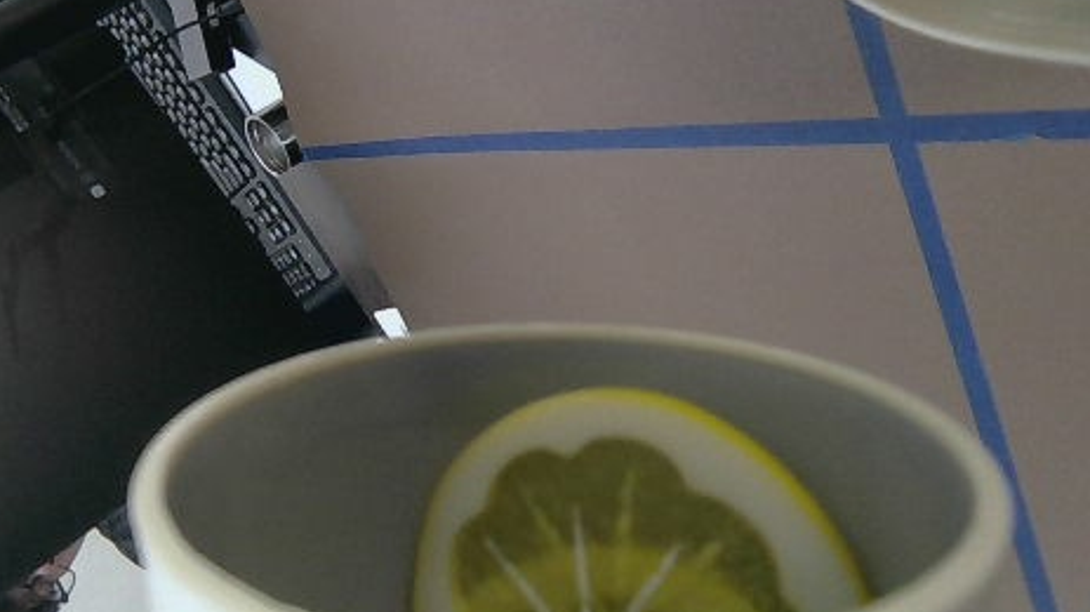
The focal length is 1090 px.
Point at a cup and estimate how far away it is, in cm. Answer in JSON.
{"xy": [281, 493], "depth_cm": 13.7}
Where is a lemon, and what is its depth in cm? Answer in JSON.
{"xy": [610, 521], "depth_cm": 13.6}
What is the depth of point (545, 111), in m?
0.493
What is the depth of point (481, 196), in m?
0.572
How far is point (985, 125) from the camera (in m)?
0.337
